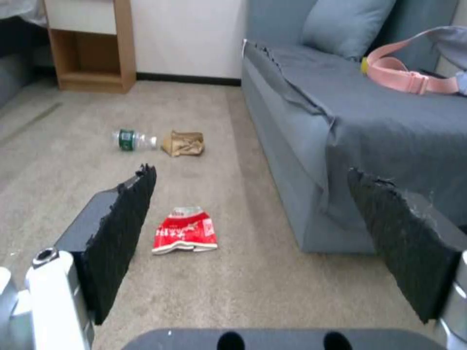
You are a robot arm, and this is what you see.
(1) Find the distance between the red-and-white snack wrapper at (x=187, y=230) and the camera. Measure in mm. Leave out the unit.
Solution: 657
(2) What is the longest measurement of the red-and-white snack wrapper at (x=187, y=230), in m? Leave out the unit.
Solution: 0.155
